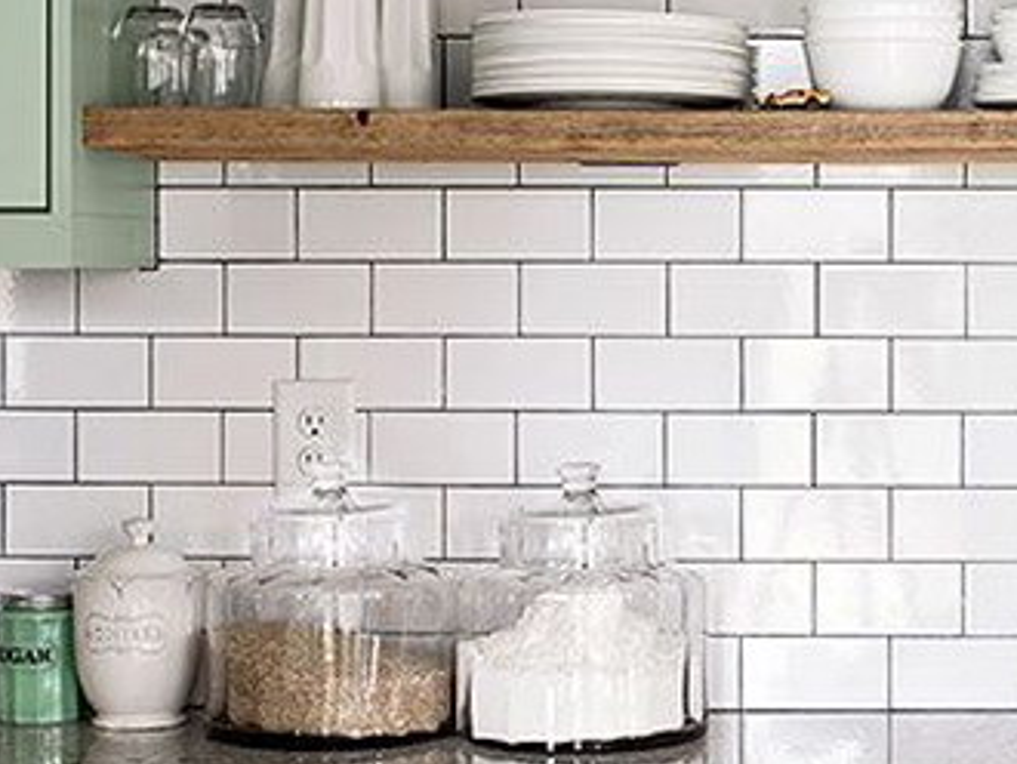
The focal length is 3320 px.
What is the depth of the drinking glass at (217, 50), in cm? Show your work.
Opposite edges: (222, 4), (222, 108)
Physical span ~ 11.4 cm
Span in the image = 108 - 4 = 104 px
Distance from the camera = focal length * physical span / span in the image = 3320 * 11.4 / 104 = 363.9 cm
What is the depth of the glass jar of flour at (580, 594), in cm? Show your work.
Opposite edges: (580, 469), (580, 754)
Physical span ~ 30.1 cm
Span in the image = 754 - 469 = 285 px
Distance from the camera = focal length * physical span / span in the image = 3320 * 30.1 / 285 = 350.6 cm
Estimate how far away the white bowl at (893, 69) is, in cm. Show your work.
Opposite edges: (811, 71), (960, 71)
Physical span ~ 15.9 cm
Span in the image = 960 - 811 = 149 px
Distance from the camera = focal length * physical span / span in the image = 3320 * 15.9 / 149 = 354.3 cm
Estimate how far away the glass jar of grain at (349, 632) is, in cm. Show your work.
Opposite edges: (330, 484), (330, 748)
Physical span ~ 28.2 cm
Span in the image = 748 - 484 = 264 px
Distance from the camera = focal length * physical span / span in the image = 3320 * 28.2 / 264 = 354.6 cm
